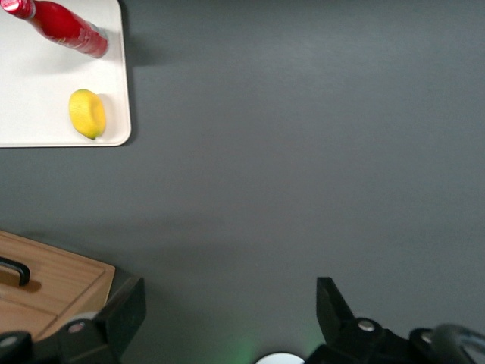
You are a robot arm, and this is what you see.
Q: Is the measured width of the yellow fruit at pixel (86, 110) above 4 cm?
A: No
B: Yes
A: B
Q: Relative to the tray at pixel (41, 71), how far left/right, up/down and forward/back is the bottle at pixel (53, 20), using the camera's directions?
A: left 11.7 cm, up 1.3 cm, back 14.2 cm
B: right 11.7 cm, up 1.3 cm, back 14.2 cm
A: B
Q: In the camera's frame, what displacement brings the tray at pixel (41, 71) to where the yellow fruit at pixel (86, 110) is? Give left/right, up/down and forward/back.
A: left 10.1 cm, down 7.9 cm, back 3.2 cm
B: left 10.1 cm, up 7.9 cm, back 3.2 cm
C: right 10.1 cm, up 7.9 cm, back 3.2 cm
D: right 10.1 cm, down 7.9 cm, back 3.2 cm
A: D
